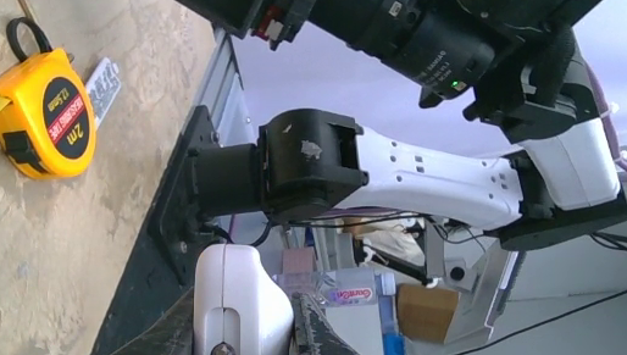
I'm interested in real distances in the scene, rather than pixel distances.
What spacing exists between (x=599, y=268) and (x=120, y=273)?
390.8cm

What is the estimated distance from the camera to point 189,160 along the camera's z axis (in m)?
0.457

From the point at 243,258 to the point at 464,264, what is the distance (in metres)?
0.845

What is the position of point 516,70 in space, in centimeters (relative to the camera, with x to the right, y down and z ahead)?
(11.5, -6.1, 31.1)

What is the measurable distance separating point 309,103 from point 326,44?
0.291 ft

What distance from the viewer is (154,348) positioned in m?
0.094

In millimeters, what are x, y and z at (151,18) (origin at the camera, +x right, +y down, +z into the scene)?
(-137, -133, 442)

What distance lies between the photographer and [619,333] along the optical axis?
3.607m

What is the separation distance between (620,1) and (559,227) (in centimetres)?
36.8

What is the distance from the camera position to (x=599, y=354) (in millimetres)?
3496

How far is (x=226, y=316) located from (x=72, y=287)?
20.3 centimetres

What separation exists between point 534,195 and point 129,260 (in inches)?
15.18

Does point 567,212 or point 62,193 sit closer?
point 62,193

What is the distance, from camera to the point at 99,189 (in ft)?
1.025

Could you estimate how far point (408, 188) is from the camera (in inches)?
18.40

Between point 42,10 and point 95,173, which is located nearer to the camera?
point 42,10

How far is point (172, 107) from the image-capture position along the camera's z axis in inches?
18.28

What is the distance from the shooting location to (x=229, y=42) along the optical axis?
720 mm

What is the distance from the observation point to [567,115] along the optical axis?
12.80 inches

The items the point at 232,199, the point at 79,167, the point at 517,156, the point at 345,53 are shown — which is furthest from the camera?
the point at 345,53

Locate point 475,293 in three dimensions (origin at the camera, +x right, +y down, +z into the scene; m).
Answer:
(0.240, 0.173, 0.786)

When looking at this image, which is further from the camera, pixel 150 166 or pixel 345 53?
pixel 345 53

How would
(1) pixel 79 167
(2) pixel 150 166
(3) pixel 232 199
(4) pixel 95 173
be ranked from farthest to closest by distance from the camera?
(3) pixel 232 199
(2) pixel 150 166
(4) pixel 95 173
(1) pixel 79 167
